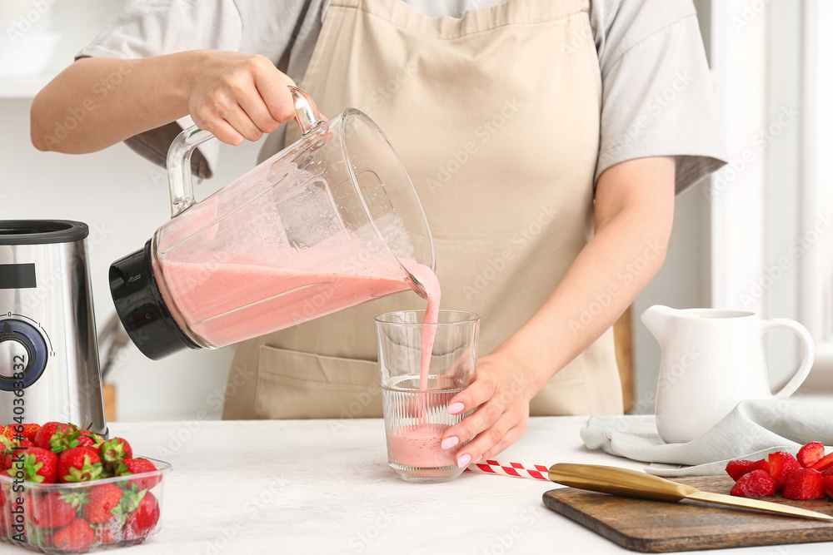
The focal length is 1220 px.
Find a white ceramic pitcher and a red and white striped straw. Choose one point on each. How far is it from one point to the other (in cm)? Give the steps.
White ceramic pitcher: at (713, 366), depth ≈ 102.7 cm
Red and white striped straw: at (511, 469), depth ≈ 99.7 cm
Offset in the image plane ≈ 19.1 cm
Depth offset = 102.7 − 99.7 = 3.0 cm
Straight-line distance = √(offset in the image plane² + depth offset²) = √(19.1² + 3.0²) = 19.3 cm
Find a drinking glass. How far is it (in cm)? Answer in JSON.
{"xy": [434, 393], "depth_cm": 97.7}
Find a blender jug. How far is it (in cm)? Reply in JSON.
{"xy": [276, 240], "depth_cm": 93.3}
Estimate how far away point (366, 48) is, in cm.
129.6
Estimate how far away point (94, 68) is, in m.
1.138
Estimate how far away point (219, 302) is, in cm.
95.7
